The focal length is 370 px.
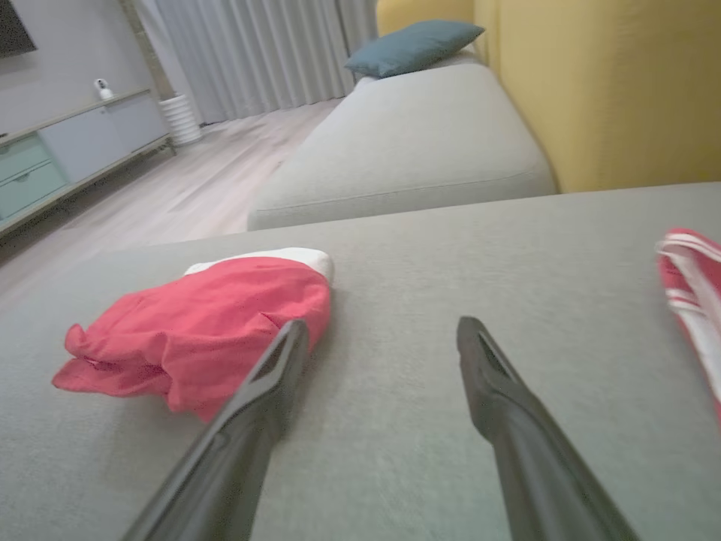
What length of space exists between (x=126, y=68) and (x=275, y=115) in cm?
120.6

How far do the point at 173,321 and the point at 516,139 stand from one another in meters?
0.64

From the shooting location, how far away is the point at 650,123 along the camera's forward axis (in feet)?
1.45

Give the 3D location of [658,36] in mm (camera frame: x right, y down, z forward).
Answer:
(329, -260, 398)

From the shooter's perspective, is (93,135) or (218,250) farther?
(93,135)

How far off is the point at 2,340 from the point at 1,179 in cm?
204.0

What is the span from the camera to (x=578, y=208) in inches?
14.43

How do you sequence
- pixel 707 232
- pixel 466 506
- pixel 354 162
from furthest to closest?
pixel 354 162 > pixel 707 232 > pixel 466 506

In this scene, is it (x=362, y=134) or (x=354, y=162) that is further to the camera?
(x=362, y=134)

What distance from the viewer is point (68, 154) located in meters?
2.22

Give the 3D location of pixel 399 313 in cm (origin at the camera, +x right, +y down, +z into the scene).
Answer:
(3.1, 3.3, 28.3)

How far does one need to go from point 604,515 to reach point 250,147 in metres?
2.94

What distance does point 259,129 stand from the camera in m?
3.24

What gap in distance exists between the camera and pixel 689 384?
0.18 m

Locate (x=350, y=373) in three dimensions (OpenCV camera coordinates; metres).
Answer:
(-0.007, 0.070, 0.248)

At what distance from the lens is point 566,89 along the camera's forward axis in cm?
54.9

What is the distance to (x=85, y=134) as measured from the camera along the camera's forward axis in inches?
92.46

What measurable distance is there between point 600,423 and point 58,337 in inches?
19.31

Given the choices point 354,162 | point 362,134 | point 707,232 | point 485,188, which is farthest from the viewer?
point 362,134

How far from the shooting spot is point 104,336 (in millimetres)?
234

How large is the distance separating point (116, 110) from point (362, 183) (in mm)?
2686

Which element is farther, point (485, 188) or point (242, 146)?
point (242, 146)

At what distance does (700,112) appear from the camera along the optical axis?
419 mm
